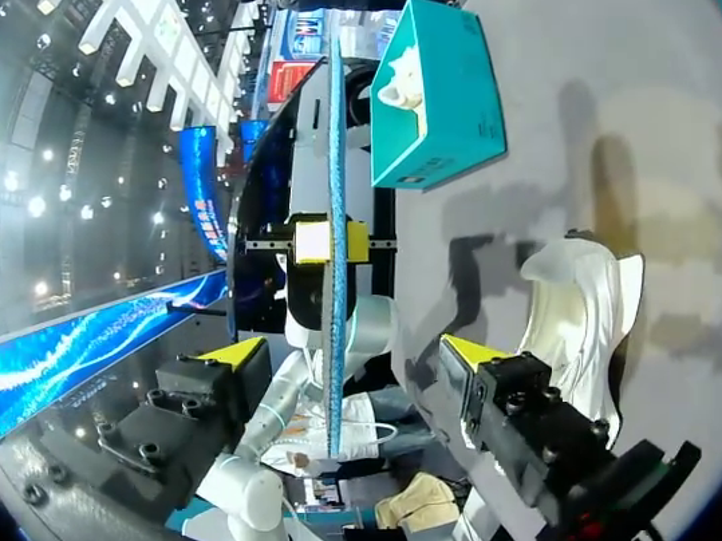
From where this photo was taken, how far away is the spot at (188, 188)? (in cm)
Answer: 537.5 cm
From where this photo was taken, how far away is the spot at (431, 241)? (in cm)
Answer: 68.1 cm
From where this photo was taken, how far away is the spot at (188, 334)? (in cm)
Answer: 585.2 cm
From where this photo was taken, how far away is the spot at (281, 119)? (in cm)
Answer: 240.7 cm
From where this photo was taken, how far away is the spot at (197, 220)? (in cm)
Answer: 559.0 cm
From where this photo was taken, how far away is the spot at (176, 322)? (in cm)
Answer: 558.8 cm
